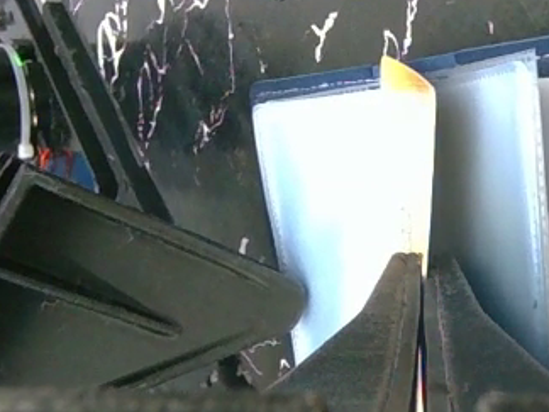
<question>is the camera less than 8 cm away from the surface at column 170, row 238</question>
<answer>No</answer>
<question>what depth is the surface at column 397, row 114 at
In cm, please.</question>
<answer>Roughly 13.9 cm</answer>
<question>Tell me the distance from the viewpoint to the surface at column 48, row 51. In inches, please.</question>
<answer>Roughly 16.5 in</answer>
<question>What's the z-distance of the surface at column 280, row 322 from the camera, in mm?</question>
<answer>Roughly 204 mm</answer>
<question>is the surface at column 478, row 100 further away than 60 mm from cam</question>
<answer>Yes</answer>
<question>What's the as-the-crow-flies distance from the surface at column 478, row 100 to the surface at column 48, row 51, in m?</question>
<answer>Roughly 0.338 m</answer>
